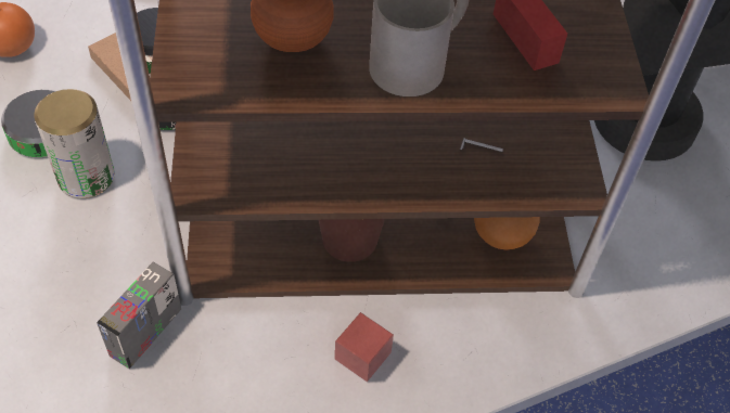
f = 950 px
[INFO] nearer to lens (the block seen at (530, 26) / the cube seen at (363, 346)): the block
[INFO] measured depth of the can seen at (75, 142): 103.2 cm
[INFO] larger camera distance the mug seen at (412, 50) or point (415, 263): point (415, 263)
